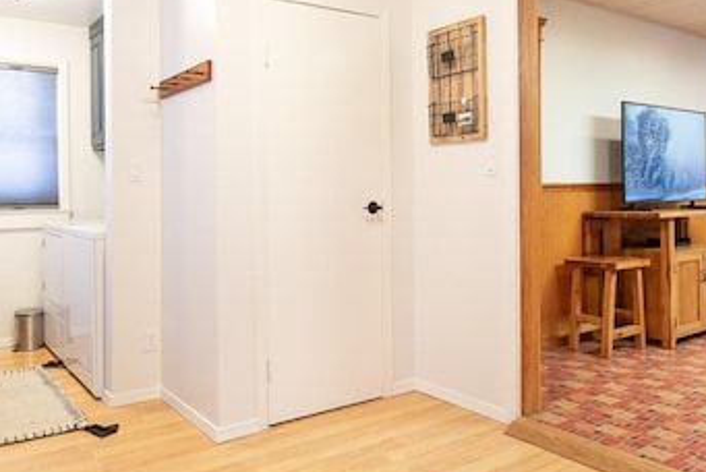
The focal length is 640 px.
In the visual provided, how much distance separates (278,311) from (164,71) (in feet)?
4.64

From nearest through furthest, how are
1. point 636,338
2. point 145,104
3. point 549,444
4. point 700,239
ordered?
point 549,444 < point 145,104 < point 636,338 < point 700,239

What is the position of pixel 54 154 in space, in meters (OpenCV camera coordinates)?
(-2.18, -0.60, 4.59)

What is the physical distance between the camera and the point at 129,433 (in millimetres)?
2888

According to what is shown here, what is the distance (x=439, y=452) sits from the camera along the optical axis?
2.68 meters

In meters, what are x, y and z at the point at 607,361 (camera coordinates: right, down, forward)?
(1.55, 0.76, 4.01)

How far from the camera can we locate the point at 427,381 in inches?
134

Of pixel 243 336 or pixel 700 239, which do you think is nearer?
pixel 243 336

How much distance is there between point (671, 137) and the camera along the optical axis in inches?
193

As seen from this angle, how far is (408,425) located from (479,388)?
41 centimetres

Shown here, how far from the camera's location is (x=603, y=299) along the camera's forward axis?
410 centimetres

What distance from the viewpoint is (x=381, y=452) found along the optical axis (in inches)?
105

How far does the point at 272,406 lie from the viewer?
2949 mm

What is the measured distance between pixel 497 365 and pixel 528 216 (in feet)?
2.33

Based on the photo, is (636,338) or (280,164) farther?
(636,338)

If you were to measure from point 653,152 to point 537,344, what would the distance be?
244 cm

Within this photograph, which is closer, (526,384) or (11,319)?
(526,384)

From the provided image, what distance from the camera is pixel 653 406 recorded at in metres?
3.17

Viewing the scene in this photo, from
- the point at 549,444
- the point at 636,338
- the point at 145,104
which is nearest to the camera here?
the point at 549,444

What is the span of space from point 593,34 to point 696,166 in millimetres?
1456

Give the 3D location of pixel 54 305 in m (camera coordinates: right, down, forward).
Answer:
(-1.92, 0.44, 4.08)

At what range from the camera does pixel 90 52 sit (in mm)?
4444

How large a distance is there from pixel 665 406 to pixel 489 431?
3.08 feet
